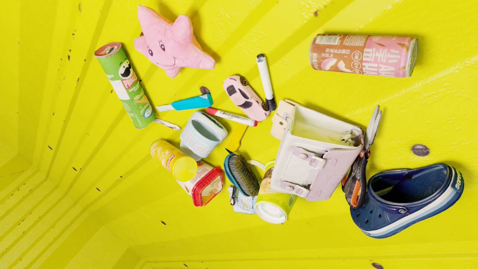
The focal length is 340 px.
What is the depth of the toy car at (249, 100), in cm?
73.5
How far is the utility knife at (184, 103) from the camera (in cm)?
88.9
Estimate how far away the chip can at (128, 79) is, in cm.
92.0
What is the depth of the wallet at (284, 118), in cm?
72.3
